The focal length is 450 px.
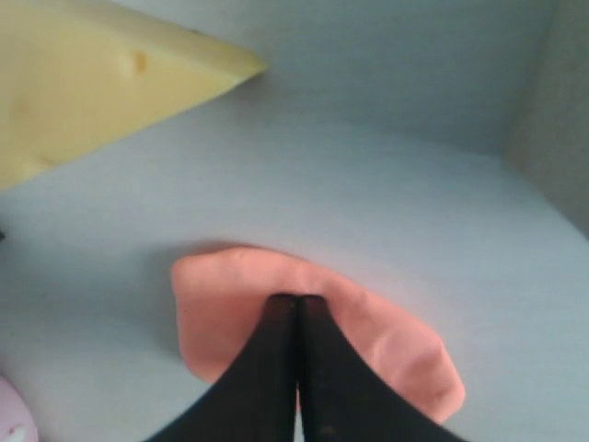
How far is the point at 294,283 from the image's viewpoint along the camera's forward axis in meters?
0.104

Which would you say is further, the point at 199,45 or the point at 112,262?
the point at 112,262

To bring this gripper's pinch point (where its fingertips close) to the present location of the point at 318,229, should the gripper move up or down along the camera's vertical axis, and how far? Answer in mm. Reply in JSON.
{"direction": "up", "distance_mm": 28}

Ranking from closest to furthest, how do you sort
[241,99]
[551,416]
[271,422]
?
[271,422], [241,99], [551,416]

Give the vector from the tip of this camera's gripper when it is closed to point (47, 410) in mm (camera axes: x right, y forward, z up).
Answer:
(-73, 13, -27)

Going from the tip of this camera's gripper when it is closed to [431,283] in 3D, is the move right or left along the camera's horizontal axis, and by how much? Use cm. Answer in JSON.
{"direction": "right", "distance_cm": 2.9}

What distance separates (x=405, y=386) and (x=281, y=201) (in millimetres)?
54

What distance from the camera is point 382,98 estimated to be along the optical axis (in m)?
0.086

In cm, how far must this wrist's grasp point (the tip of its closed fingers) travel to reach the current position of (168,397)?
4.0

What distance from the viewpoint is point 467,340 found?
0.105m

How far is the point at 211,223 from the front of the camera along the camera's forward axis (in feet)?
0.330

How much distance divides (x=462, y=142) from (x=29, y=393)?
0.438ft

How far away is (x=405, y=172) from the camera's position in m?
0.091

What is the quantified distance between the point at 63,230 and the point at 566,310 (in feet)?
0.373

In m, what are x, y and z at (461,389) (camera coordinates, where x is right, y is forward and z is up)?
(0.039, 0.107, -0.044)

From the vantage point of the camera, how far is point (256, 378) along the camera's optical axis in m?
0.078

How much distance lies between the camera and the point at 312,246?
0.100 m

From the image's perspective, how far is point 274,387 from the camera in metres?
0.075

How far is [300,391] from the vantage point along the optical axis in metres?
0.102

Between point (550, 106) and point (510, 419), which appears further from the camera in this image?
point (510, 419)

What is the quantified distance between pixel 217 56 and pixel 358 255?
5.0cm

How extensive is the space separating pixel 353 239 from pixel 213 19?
52 mm

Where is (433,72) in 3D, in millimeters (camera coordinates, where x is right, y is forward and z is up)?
(26, 83, 24)

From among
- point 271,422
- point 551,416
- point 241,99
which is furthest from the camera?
point 551,416

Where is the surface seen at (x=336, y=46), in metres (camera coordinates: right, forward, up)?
(0.008, 0.083, 0.028)

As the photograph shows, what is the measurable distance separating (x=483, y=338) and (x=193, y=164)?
7.6 centimetres

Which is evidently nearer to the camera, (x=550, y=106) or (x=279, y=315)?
(x=550, y=106)
